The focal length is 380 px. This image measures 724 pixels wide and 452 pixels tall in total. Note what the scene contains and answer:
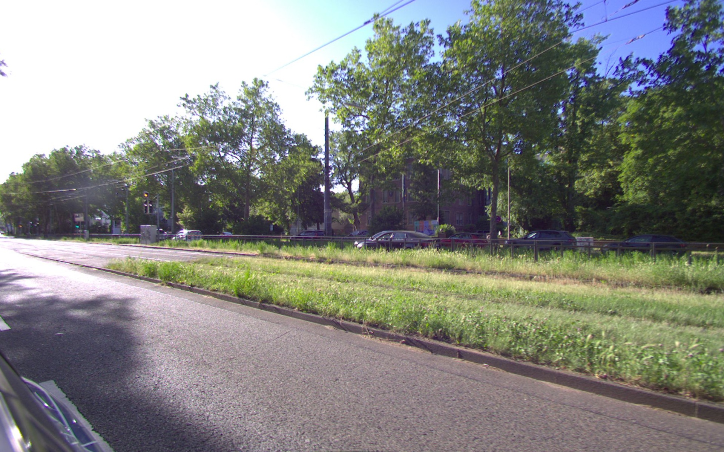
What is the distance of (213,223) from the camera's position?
47183 millimetres

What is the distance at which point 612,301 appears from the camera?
6.38 m

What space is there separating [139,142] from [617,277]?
6246 centimetres

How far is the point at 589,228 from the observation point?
34.4m

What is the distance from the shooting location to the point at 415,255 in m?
13.0

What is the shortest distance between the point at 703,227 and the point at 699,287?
26251 mm

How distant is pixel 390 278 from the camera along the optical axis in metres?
9.76

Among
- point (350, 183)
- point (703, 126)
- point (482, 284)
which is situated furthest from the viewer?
point (350, 183)

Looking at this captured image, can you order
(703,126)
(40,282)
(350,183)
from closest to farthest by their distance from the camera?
(40,282)
(703,126)
(350,183)

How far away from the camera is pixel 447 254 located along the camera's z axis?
13.8 metres

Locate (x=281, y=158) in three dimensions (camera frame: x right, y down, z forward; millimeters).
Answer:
(-8189, -6994, 41025)

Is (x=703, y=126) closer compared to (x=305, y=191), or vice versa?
(x=703, y=126)

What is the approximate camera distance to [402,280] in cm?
945

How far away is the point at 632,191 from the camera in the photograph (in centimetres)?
4311

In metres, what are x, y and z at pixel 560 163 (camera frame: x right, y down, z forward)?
(21.24, -6.19, 39.09)

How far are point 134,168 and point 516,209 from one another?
172 ft

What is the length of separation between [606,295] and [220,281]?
8266mm

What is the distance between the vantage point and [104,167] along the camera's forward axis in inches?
2589

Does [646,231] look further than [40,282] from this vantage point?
Yes

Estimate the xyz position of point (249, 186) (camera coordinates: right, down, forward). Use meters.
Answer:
(-12.88, -4.50, 45.26)

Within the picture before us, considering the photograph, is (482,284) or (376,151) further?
(376,151)

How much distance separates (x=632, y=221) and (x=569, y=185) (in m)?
8.52

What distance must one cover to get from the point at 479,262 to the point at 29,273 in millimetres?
15874
